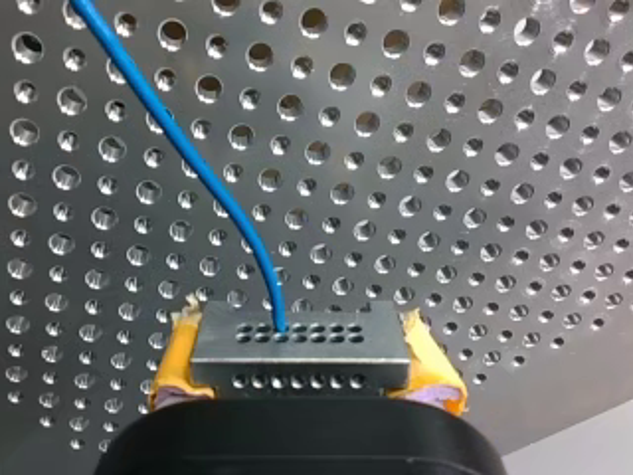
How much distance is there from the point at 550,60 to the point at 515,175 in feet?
0.14

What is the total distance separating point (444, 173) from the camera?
0.757 feet

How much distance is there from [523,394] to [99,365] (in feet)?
0.69

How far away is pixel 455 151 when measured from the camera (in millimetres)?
227

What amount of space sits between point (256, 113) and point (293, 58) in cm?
2.3

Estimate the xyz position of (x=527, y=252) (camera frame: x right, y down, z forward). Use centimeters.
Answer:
(8.9, 0.6, 25.9)

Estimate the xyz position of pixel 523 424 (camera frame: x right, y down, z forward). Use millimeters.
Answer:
(110, 100, 323)

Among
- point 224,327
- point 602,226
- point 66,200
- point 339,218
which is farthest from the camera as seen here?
point 602,226

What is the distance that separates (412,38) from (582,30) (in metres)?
0.06

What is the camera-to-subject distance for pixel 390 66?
0.673 feet

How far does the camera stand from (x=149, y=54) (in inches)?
7.48

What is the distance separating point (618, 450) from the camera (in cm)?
35.2

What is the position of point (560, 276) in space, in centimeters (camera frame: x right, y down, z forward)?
(10.7, 1.7, 26.9)

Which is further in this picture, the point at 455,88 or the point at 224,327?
the point at 455,88

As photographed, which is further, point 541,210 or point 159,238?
point 541,210

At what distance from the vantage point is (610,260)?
0.880ft

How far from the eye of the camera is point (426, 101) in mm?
214

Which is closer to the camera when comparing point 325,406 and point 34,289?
point 325,406

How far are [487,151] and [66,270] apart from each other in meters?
0.17

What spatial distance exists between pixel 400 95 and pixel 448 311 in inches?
4.17

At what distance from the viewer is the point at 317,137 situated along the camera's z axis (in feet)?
0.70

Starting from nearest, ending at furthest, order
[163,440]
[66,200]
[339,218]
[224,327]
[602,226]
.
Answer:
1. [163,440]
2. [224,327]
3. [66,200]
4. [339,218]
5. [602,226]

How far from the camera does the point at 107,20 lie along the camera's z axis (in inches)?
7.19
